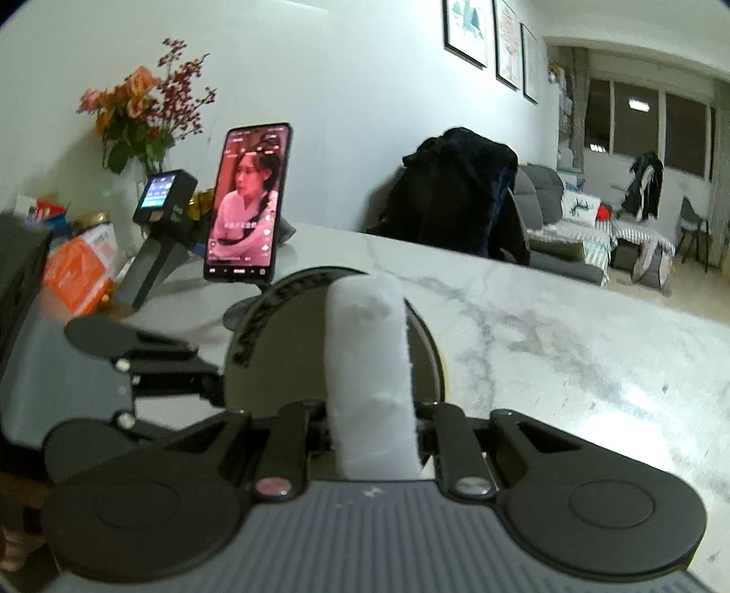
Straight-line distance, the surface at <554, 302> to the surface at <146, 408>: 437 mm.
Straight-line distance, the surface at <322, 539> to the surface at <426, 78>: 1606 mm.
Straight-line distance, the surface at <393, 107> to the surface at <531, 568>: 1376 mm.
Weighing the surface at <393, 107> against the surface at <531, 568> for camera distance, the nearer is the surface at <531, 568>.
